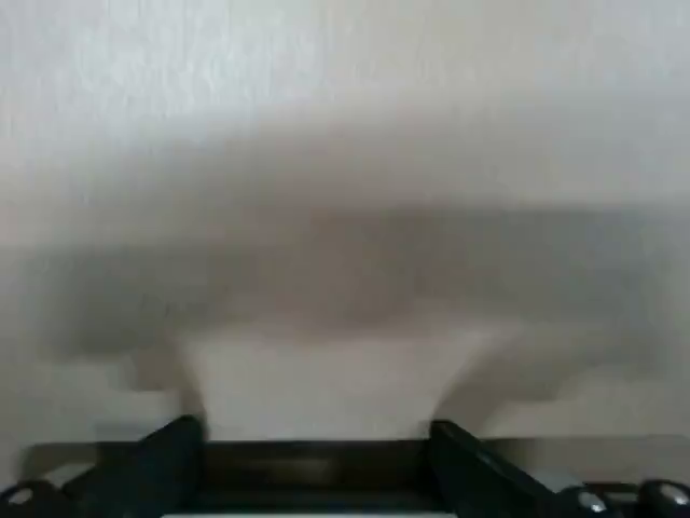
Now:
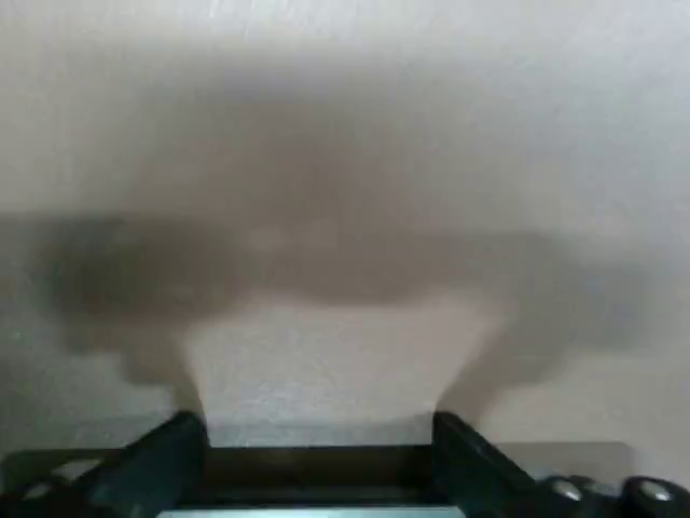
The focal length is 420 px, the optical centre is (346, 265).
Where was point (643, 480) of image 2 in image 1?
on the gripper
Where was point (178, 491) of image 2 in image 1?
on the gripper
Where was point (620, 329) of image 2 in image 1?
out of view
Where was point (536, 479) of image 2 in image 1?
on the gripper
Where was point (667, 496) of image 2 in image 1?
on the gripper
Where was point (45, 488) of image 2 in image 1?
on the gripper
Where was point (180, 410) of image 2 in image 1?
on the gripper
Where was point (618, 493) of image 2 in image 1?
on the gripper
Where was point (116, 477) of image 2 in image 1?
on the gripper
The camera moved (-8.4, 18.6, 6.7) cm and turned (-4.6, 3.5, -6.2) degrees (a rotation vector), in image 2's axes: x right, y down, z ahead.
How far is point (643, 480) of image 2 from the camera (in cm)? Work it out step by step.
Same point in image 1: it moves with the camera, so can't triangulate
Estimated depth ≈ 8.9 cm
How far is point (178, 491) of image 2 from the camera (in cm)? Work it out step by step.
Same point in image 1: it moves with the camera, so can't triangulate
Estimated depth ≈ 12.2 cm
